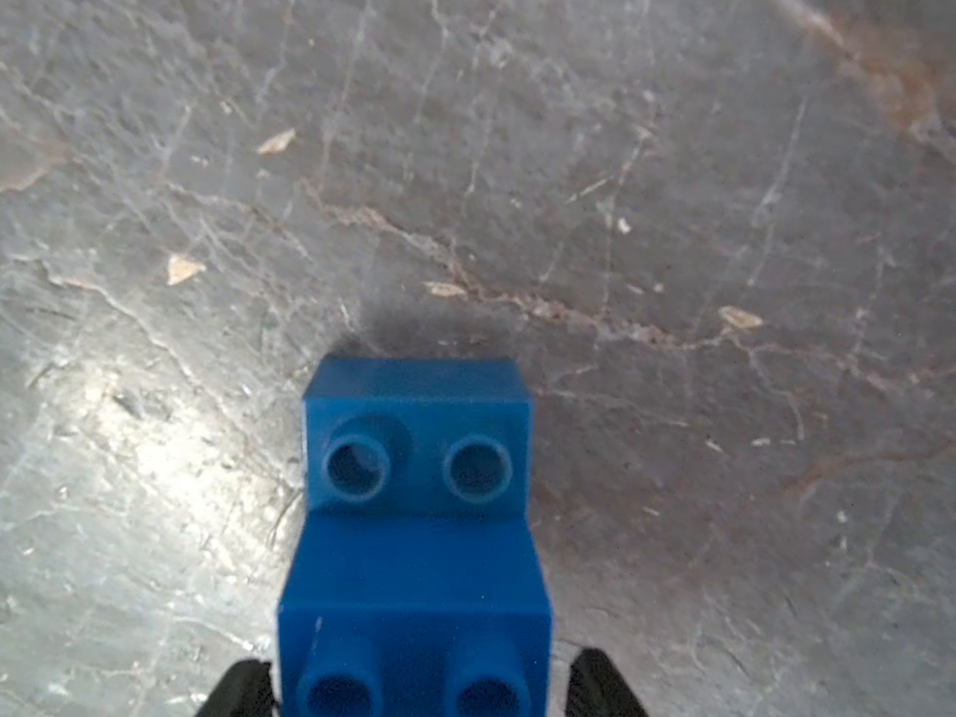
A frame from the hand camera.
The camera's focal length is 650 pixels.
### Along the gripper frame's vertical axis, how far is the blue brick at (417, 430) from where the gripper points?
Up 1.5 inches.

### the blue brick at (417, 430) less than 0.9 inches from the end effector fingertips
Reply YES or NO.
NO.

